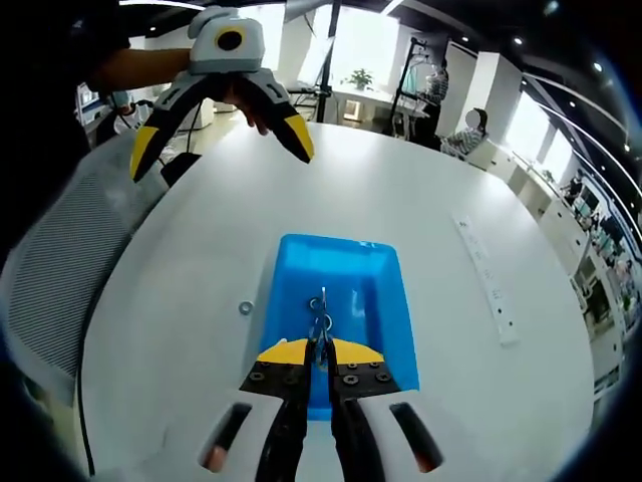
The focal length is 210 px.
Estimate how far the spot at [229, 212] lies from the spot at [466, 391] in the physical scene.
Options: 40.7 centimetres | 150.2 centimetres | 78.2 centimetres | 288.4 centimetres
40.7 centimetres
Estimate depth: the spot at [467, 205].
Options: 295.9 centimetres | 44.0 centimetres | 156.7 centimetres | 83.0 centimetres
44.0 centimetres
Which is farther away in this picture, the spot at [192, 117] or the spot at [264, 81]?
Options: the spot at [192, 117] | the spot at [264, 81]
the spot at [192, 117]
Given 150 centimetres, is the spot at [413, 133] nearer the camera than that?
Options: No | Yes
No
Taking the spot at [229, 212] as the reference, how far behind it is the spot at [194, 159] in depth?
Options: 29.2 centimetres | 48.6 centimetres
48.6 centimetres
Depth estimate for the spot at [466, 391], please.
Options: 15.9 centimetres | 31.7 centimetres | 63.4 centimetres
15.9 centimetres
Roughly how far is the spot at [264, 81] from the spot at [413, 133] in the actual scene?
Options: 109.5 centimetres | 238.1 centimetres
238.1 centimetres
